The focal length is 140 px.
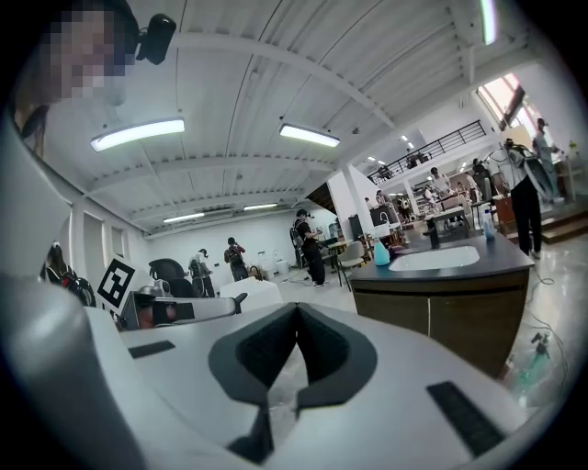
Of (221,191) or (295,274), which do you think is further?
(295,274)

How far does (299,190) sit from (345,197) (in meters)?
1.692

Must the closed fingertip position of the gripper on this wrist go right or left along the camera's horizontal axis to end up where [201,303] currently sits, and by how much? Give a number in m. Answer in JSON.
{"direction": "left", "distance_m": 0.108}

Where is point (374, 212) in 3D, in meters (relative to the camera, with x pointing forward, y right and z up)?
(3.201, 1.951, 0.574)

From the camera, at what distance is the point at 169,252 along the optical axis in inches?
149.72

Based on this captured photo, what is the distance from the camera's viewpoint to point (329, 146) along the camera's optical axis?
2.859 m

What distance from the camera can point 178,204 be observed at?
3.078m

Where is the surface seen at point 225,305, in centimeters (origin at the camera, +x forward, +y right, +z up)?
(15.4, -9.0, -8.8)

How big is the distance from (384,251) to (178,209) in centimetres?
445.2

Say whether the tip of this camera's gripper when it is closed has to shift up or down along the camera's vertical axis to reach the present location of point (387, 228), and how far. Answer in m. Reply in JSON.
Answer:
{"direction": "up", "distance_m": 0.191}

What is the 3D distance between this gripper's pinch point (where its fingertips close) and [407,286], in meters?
0.596

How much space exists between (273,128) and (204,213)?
10.666ft

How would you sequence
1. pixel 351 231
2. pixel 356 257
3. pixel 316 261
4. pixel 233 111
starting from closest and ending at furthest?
pixel 233 111, pixel 356 257, pixel 316 261, pixel 351 231

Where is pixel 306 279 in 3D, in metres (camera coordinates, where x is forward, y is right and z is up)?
(3.719, 0.271, -1.219)

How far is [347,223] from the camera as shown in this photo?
13.820 feet

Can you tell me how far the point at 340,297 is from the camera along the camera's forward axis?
2.072 m

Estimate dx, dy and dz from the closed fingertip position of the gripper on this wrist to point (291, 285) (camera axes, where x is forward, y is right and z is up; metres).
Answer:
(3.493, -0.123, -1.281)

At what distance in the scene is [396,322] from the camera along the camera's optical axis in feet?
1.725

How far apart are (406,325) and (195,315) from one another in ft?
2.607

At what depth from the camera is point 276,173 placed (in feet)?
11.542

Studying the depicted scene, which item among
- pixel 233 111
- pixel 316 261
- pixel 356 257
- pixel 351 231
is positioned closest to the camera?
pixel 233 111

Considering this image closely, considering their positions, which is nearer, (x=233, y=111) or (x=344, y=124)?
(x=233, y=111)

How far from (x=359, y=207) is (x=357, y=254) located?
1.689m

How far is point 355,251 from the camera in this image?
6.973ft

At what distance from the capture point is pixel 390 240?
2.770 meters

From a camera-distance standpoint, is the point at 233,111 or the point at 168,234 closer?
the point at 233,111

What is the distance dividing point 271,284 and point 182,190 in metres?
3.041
